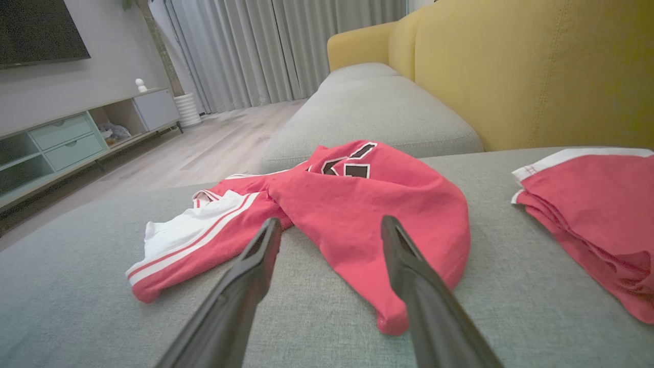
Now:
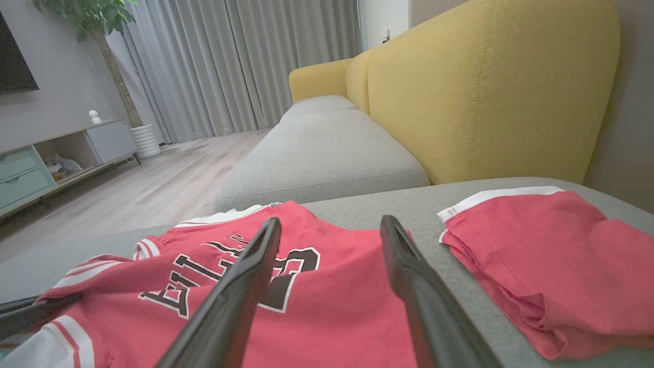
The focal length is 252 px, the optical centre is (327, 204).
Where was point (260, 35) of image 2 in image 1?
out of view
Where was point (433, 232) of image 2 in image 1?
[503, 194]
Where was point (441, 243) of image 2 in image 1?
[515, 204]
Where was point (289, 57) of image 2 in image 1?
[328, 25]
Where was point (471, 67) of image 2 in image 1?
[549, 19]
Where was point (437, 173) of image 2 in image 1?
[493, 141]
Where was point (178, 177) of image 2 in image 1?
[218, 145]
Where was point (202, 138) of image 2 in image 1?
[239, 109]
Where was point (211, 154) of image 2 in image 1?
[248, 124]
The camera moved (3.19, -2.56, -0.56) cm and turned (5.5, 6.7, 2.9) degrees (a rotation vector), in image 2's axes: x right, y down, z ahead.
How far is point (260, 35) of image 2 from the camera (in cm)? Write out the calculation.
Match in image 1: out of view, so can't triangulate
Depth by eye ≈ 309.3 cm
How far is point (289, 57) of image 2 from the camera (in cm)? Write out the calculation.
Match in image 1: (328, 25)
Lens distortion: small
Corrected for the turn = (328, 25) rotated by (-5.5, -6.7, -2.9) degrees = (291, 59)
Shift in x = 291 - 289 = 2 px, too small to triangulate
Depth by eye ≈ 321.1 cm
